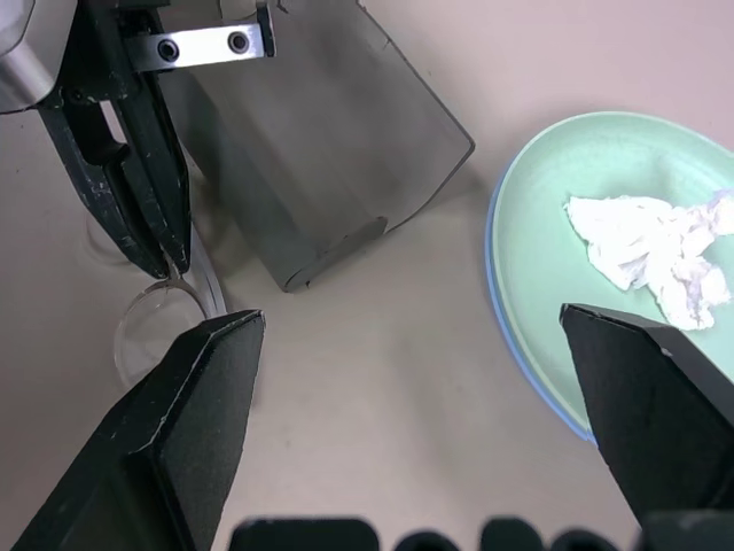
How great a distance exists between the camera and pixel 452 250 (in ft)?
0.723

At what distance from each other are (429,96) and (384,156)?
0.118 ft

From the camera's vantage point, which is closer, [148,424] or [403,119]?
[148,424]

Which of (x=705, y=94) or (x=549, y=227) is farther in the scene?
(x=705, y=94)

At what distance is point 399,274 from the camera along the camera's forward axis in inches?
8.34

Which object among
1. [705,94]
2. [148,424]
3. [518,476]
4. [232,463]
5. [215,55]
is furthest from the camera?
[705,94]

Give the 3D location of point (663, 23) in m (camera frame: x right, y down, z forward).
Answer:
(0.206, -0.170, 0.303)

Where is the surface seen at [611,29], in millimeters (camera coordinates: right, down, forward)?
(165, -161, 292)

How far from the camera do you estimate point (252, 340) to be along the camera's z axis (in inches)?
3.89

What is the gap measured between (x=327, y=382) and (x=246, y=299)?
50 mm

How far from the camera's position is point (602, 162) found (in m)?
0.239

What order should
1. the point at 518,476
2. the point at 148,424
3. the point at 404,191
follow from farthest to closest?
the point at 404,191 → the point at 518,476 → the point at 148,424

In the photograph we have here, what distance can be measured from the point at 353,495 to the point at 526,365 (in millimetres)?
87

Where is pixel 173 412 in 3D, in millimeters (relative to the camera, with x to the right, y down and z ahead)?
(-26, 19, 63)

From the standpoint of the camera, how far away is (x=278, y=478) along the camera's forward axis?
175mm

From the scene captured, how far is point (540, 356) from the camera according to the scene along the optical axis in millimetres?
202

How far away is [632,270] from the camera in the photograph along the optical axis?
8.77 inches

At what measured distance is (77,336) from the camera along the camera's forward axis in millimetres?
177

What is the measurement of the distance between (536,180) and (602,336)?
15.9cm

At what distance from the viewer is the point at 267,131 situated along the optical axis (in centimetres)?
20.9

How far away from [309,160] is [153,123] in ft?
0.271

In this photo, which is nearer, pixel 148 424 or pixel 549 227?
pixel 148 424

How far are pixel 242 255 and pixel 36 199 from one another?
9.0 cm
